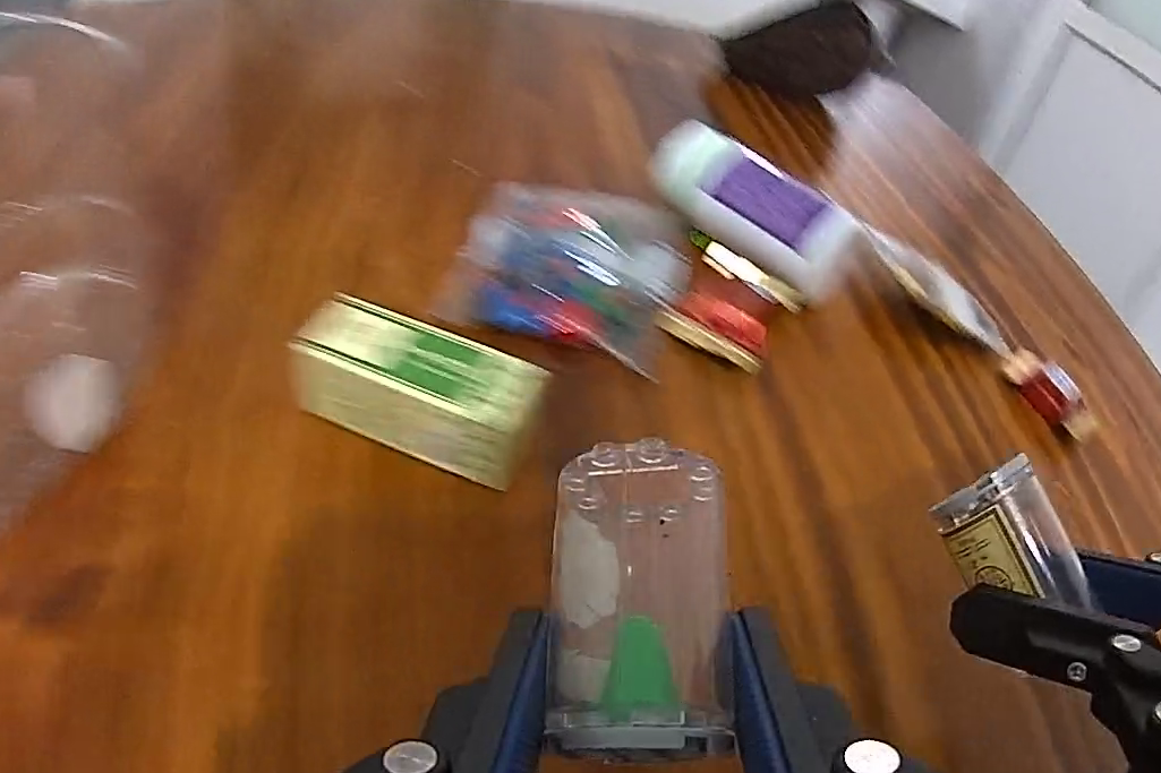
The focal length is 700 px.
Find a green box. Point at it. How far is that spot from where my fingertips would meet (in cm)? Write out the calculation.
Where the fingertips would meet: at (637, 624), depth ~ 13.1 cm
Green box: at (413, 393), depth ~ 19.9 cm
Ahead = object depth - fingertip depth = 19.9 - 13.1 = 6.8 cm
Right of the fingertips ~ -6.6 cm
Down from the fingertips ~ -5.0 cm
Total distance = sqrt(ahead**2 + right**2 + down**2) = sqrt(6.8**2 + (-6.6)**2 + (-5.0)**2) = 10.7 cm
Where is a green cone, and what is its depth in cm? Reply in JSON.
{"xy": [641, 676], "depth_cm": 10.1}
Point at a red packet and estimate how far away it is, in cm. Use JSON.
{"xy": [727, 320], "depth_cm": 28.6}
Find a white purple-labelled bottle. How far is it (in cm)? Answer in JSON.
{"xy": [760, 213], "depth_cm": 30.7}
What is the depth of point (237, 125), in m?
0.330
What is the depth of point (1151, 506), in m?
0.312
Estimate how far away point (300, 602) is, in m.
0.178
